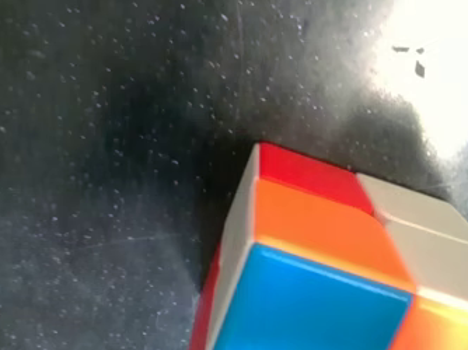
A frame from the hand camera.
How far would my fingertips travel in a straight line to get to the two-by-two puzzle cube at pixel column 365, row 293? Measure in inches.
1.7
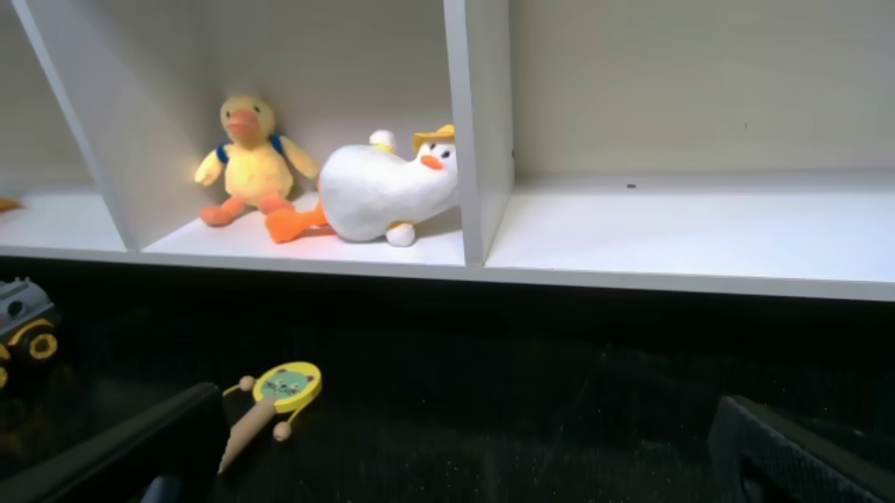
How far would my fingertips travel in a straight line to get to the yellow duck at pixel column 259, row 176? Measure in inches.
16.1
